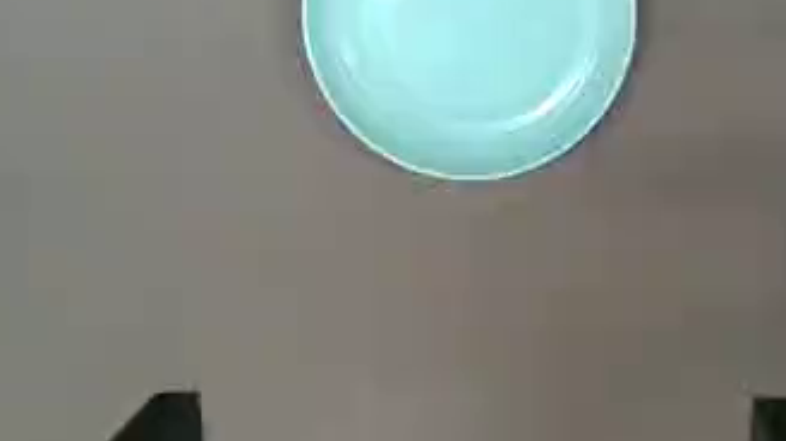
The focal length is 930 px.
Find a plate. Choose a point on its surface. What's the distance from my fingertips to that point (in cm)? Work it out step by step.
Where the fingertips would meet: pixel (482, 411), depth ≈ 15.6 cm
Plate: pixel (470, 5), depth ≈ 56.8 cm
Ahead = object depth - fingertip depth = 56.8 - 15.6 = 41.2 cm
Right of the fingertips ≈ -2.9 cm
Down from the fingertips ≈ -11.4 cm
Total distance = √(ahead² + right² + down²) = √(41.2² + (-2.9)² + (-11.4)²) = 42.8 cm
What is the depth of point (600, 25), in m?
0.57
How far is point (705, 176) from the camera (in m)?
0.60
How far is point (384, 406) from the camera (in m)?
0.63
